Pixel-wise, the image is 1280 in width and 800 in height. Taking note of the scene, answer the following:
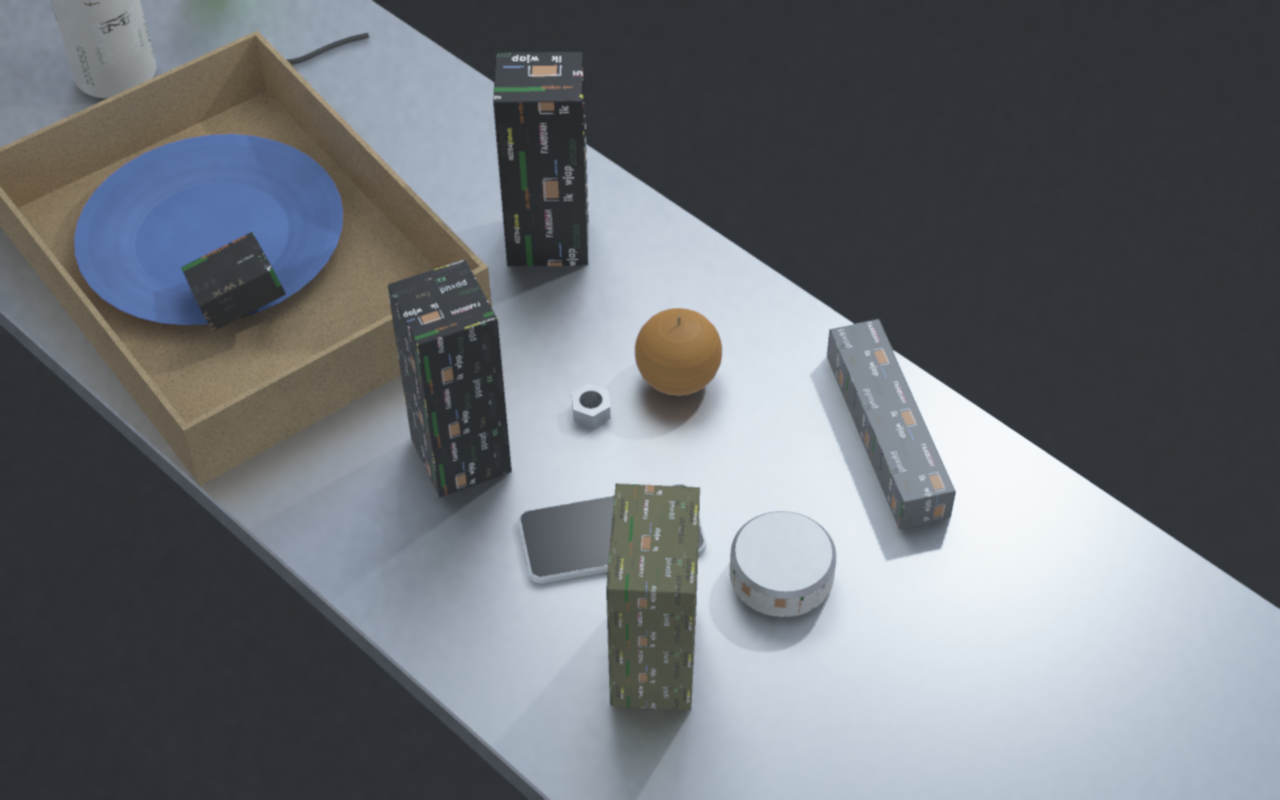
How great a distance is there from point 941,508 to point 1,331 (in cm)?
188.5

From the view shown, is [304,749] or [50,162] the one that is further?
[304,749]

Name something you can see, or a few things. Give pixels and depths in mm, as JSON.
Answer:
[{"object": "box", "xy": [451, 376], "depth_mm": 1515}]

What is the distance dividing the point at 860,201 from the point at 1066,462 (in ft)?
1.97

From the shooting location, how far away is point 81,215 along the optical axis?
1.81 meters

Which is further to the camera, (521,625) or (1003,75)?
(1003,75)

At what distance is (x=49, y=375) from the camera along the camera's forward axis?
2.94 m

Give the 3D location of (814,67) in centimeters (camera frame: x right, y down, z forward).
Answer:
(30.5, -58.1, 338.1)

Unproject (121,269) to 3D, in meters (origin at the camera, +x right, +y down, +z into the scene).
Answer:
(-0.476, -0.120, 1.774)

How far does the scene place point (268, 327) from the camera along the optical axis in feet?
5.71

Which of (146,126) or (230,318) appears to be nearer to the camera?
(230,318)

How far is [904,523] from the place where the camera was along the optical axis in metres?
1.59

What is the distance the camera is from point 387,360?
1.68 meters

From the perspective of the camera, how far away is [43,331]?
1.74 metres

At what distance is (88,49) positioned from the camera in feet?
6.18

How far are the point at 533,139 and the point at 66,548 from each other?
136.1 cm

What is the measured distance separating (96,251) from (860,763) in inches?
33.36

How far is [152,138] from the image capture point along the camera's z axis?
74.35 inches
